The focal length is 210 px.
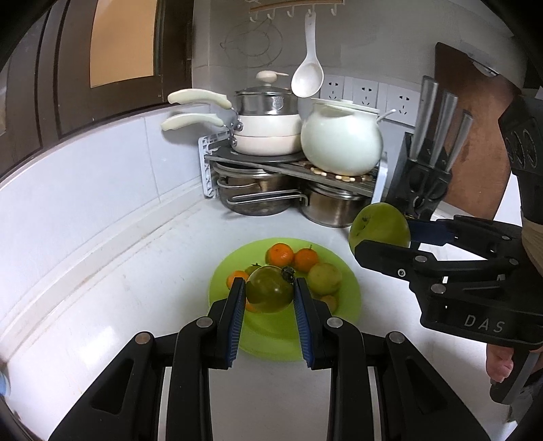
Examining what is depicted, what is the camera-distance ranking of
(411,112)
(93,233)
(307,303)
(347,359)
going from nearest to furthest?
(347,359), (307,303), (93,233), (411,112)

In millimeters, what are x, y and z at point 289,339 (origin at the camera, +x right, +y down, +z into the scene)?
(25, 136, 232)

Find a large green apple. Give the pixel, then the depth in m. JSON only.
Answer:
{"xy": [380, 226], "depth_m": 0.128}

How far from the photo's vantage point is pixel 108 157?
283 mm

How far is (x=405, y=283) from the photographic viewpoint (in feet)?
1.015

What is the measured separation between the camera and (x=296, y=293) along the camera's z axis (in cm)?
10.9

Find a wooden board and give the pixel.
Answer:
(475, 136)

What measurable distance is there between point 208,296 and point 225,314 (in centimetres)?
23.4

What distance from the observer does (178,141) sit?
410 millimetres

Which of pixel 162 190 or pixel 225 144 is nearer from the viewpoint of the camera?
pixel 162 190

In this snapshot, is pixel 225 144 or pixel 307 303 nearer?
pixel 307 303

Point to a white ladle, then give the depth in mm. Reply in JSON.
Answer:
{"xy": [307, 75], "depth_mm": 339}

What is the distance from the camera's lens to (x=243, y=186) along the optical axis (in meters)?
0.380

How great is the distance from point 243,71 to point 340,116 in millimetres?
306

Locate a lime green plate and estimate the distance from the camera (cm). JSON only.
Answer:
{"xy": [346, 305], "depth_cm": 26.5}

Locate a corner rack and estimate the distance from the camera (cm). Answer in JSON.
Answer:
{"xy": [292, 163], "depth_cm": 39.6}

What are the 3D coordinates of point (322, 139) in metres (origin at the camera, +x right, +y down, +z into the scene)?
(0.086, -0.146, 0.307)

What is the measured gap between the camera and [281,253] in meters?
0.322

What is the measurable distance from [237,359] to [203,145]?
43.3 centimetres

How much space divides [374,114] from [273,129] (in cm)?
19.6

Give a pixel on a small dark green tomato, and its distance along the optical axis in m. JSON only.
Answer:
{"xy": [268, 288], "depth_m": 0.109}

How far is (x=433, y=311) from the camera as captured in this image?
6.3 cm

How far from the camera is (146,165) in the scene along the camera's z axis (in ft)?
1.194
